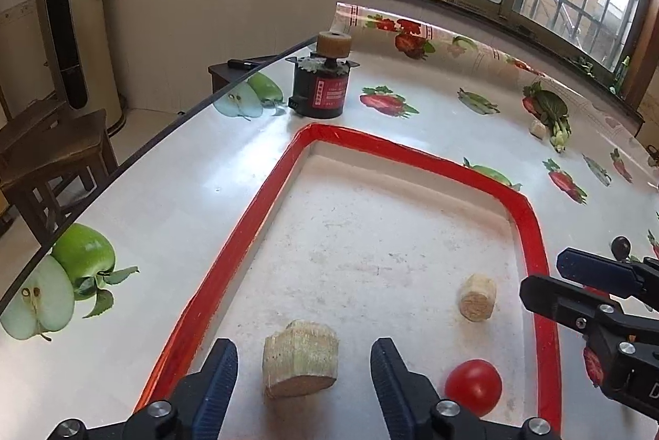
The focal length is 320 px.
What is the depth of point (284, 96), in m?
0.328
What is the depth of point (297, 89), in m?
0.301
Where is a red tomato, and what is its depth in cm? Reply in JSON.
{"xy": [473, 387], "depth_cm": 13.5}
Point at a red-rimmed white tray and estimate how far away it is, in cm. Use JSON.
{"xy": [236, 244], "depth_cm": 17.5}
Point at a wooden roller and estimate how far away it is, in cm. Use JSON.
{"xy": [334, 45], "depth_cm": 25.9}
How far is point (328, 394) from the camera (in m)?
0.154
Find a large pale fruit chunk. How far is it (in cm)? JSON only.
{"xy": [301, 366], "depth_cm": 12.9}
